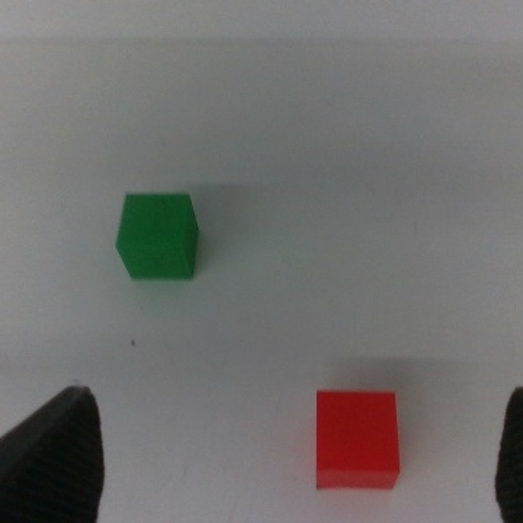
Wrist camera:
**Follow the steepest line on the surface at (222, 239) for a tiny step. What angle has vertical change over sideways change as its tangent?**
0 deg

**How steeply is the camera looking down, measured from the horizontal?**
60 deg

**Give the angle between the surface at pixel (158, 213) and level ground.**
1 deg

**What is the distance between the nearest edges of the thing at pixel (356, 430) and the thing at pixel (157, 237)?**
13.8 cm

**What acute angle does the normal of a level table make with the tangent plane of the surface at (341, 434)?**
89 deg

